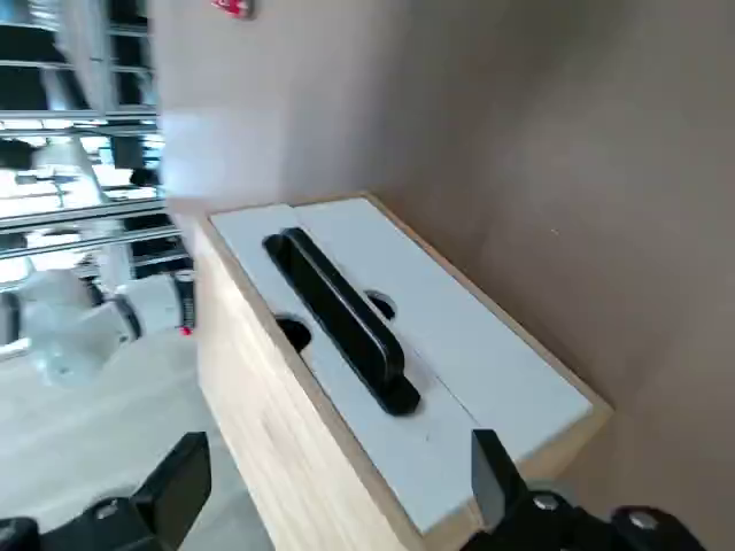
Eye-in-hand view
the dark handle near (345,321) range from camera: 32 centimeters
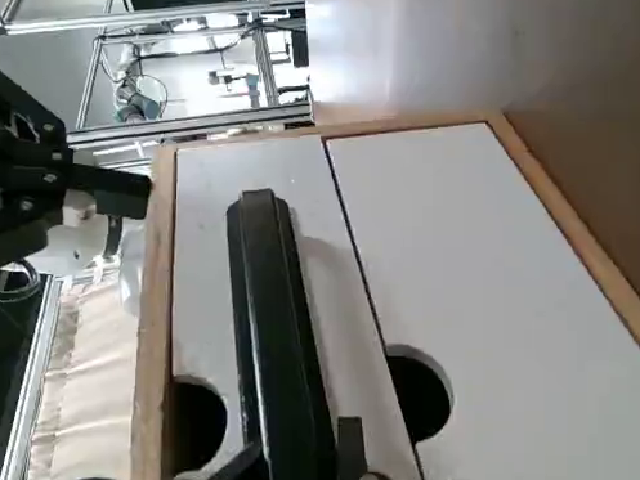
the spot at pixel (416,104) range from camera: 47 centimeters
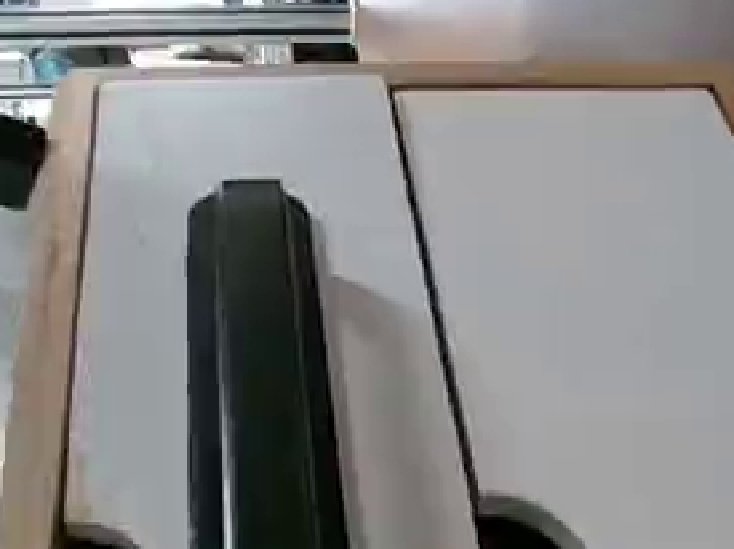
the drawer near (142,425) range from camera: 22 centimeters
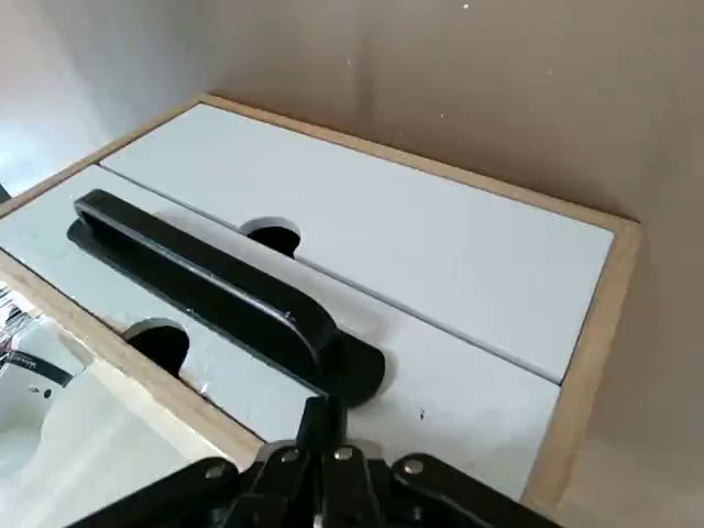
the spot at pixel (57,209) range from camera: 27 centimeters
